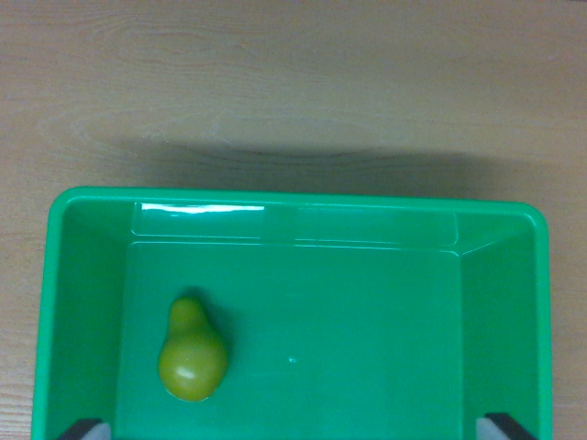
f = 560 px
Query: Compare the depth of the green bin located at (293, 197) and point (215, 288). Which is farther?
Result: point (215, 288)
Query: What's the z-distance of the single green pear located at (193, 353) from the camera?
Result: 50.0 centimetres
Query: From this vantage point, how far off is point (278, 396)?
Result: 56.0 centimetres
